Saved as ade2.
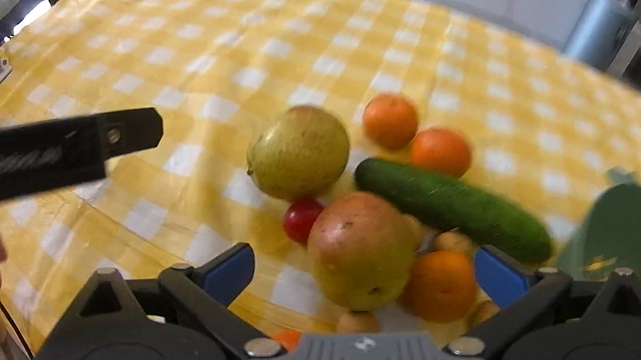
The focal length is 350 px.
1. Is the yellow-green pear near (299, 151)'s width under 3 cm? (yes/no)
No
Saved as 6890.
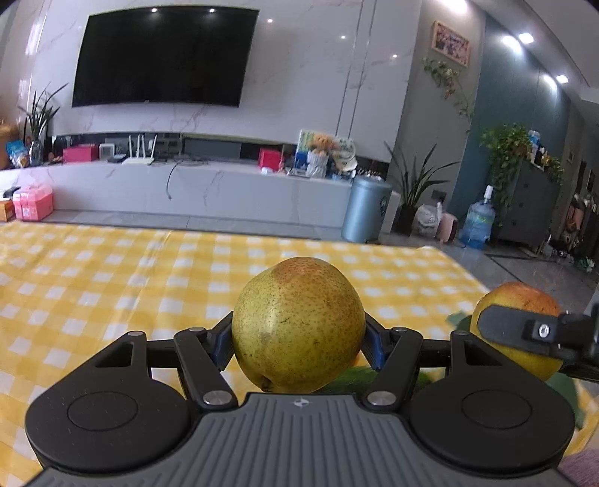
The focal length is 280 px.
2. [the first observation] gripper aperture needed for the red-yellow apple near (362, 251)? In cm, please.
About 5.9 cm
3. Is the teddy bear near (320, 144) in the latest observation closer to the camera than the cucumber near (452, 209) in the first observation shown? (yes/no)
No
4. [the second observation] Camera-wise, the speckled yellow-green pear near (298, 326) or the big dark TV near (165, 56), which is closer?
The speckled yellow-green pear
